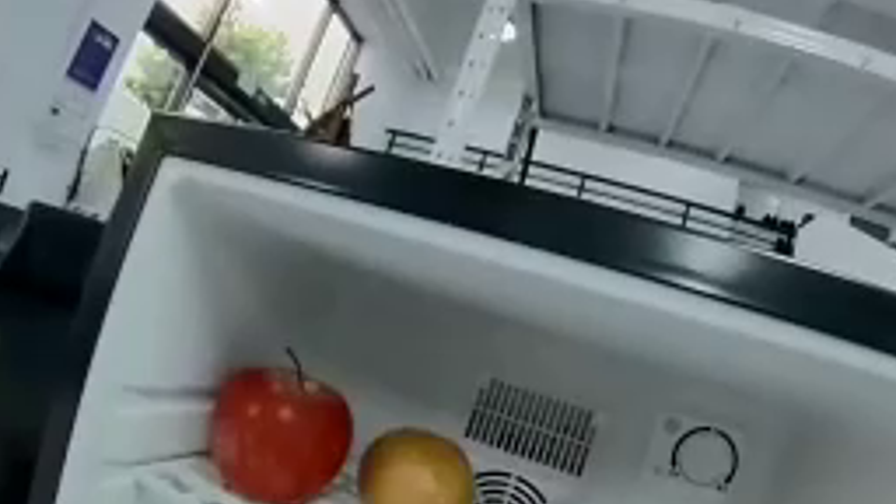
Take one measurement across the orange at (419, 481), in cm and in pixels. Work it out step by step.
True size ≈ 6.3 cm
Edges: (358, 481), (474, 481)
Size in the image = 474 − 358 = 116 px
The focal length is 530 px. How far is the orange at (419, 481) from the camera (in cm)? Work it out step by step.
Depth = focal length × true size ÷ size in the image = 530 × 6.3 ÷ 116 = 28.8 cm
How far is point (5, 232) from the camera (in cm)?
293.7
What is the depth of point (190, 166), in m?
0.229
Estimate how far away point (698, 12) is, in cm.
77.9
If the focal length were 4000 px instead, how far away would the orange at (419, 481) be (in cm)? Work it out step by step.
Depth = focal length × true size ÷ size in the image = 4000 × 6.3 ÷ 116 = 217.2 cm
